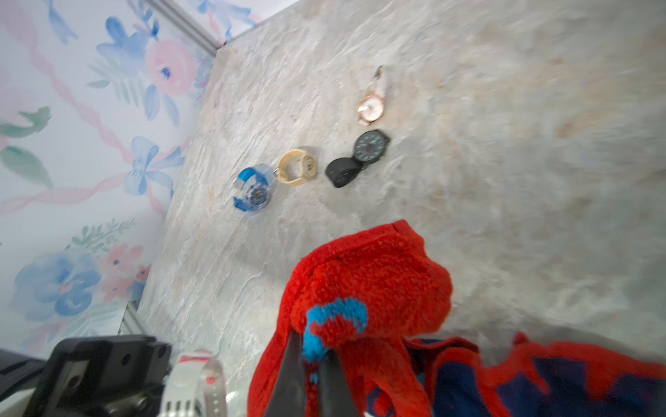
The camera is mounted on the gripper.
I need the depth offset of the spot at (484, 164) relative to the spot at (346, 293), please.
0.140 m.
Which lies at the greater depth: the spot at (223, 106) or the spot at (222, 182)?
The spot at (223, 106).
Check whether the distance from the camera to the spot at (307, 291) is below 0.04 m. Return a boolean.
False
